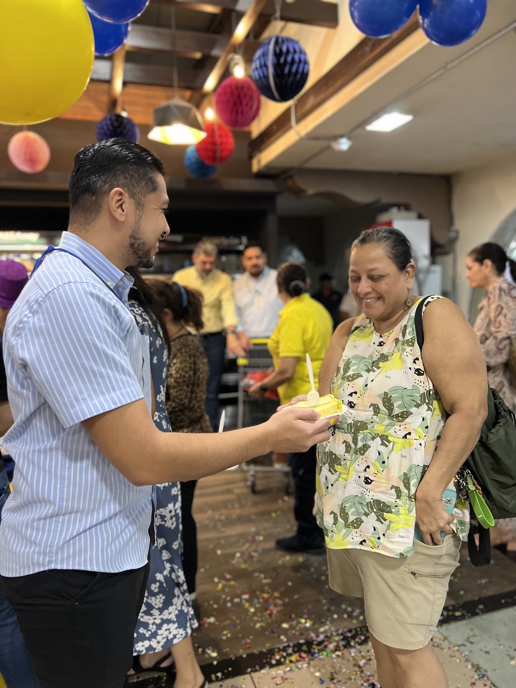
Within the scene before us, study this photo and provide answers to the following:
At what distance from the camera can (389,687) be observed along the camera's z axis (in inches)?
61.3

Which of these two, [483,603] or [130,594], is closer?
[130,594]

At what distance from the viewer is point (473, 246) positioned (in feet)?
17.7

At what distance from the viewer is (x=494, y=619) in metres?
2.24

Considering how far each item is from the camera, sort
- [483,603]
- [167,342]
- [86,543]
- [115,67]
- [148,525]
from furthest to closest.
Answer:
[115,67] > [483,603] > [167,342] > [148,525] > [86,543]

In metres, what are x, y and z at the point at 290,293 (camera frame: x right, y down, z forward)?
(0.19, -0.30, 2.97)

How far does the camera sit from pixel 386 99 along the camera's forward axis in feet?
11.0

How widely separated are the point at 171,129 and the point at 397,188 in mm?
3108

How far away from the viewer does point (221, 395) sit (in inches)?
229

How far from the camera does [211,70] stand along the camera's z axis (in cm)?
412

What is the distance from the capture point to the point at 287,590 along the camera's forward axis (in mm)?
2562

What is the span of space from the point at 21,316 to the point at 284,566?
7.77 feet

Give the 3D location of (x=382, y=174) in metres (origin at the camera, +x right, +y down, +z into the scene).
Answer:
(1.39, -1.89, 5.58)

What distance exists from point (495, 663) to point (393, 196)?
472 centimetres

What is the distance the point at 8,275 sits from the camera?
198 cm

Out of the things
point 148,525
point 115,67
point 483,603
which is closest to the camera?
point 148,525

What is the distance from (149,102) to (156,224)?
5091 mm

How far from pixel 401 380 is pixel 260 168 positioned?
430cm

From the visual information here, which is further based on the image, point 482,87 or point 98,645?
point 482,87

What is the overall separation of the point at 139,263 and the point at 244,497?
3.04 metres

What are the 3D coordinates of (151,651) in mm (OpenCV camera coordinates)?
(-384, 1112, 1804)

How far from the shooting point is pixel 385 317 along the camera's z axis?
152 cm

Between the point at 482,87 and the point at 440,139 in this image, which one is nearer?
the point at 482,87
